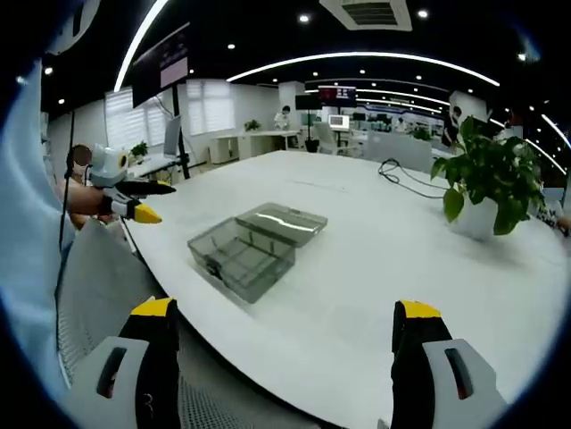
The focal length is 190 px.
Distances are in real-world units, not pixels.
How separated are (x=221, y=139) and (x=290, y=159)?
4169 millimetres

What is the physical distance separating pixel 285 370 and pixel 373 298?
159 millimetres

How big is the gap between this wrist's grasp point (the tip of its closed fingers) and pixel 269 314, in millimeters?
130

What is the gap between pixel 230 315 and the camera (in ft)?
0.752

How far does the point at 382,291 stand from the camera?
0.248 m

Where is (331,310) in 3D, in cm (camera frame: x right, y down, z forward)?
(6.2, 12.6, 23.2)

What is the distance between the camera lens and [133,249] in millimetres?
388

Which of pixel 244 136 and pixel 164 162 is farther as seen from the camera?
pixel 244 136

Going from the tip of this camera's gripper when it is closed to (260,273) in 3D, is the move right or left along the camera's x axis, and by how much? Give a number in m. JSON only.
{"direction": "left", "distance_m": 0.038}

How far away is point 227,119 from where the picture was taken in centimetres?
484.0

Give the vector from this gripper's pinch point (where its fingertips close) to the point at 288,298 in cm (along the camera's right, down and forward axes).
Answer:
(-0.1, 5.4, 13.0)

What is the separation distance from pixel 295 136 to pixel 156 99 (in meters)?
3.754

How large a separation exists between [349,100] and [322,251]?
2.755m

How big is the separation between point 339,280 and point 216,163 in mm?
5083

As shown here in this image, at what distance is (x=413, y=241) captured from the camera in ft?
1.135

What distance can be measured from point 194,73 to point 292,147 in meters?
3.519

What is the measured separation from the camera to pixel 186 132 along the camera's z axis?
4076 millimetres

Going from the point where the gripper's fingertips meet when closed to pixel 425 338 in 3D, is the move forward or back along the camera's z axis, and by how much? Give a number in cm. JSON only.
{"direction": "back", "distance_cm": 6.9}

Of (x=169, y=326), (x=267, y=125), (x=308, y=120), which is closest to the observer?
(x=169, y=326)

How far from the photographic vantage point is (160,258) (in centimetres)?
33.3

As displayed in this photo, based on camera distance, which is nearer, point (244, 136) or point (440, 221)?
point (440, 221)

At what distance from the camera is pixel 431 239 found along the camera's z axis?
342 mm

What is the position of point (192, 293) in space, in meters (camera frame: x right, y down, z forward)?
(-0.151, 0.121, 0.261)

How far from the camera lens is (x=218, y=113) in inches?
179.94

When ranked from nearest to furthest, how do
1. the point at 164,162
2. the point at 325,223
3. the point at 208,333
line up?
1. the point at 208,333
2. the point at 325,223
3. the point at 164,162

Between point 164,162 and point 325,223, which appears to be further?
point 164,162

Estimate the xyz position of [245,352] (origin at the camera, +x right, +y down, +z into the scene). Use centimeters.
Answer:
(-4.8, 16.0, 18.1)
